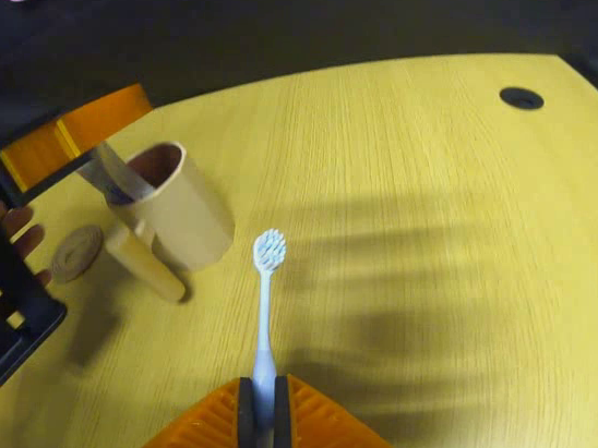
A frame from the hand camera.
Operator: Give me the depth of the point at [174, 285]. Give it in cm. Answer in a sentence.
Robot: The point at [174, 285] lies at roughly 25.6 centimeters from the camera.
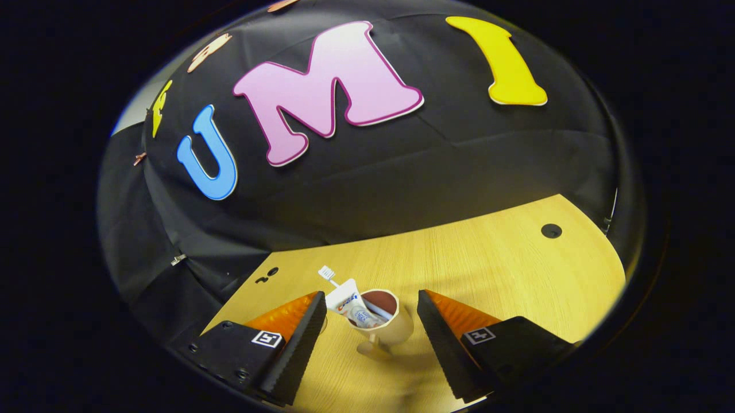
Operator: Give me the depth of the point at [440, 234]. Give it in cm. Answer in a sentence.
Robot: The point at [440, 234] lies at roughly 43.2 centimeters from the camera.
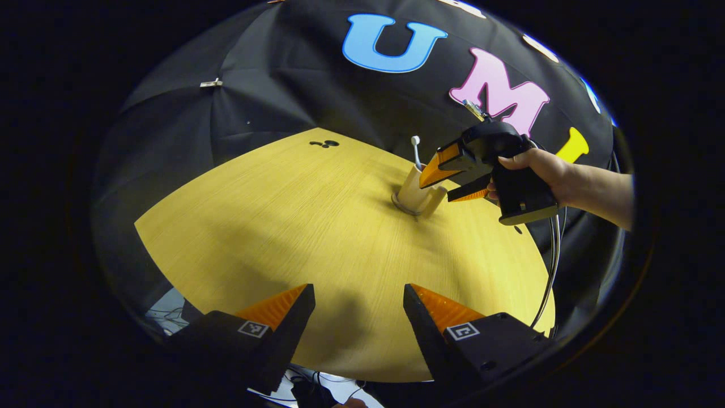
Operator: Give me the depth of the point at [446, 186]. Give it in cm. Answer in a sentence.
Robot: The point at [446, 186] lies at roughly 62.2 centimeters from the camera.
